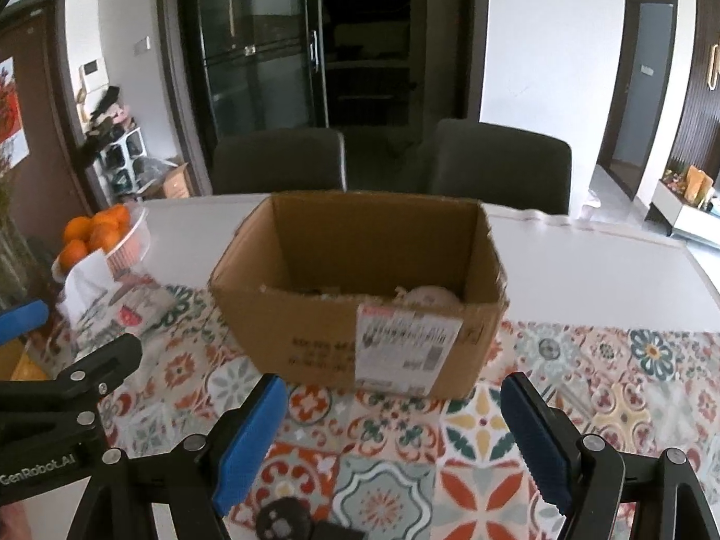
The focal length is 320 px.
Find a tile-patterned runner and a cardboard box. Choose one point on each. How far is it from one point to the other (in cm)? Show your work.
Tile-patterned runner: at (439, 486), depth ≈ 26.0 cm
Cardboard box: at (308, 276), depth ≈ 41.5 cm
Offset in the image plane ≈ 25.4 cm
Depth offset = 41.5 - 26.0 = 15.5 cm
Distance = sqrt(offset in the image plane^2 + depth offset^2) = sqrt(25.4^2 + 15.5^2) = 29.8 cm
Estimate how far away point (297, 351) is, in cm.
28.1
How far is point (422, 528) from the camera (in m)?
0.230
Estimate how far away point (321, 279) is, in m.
0.415
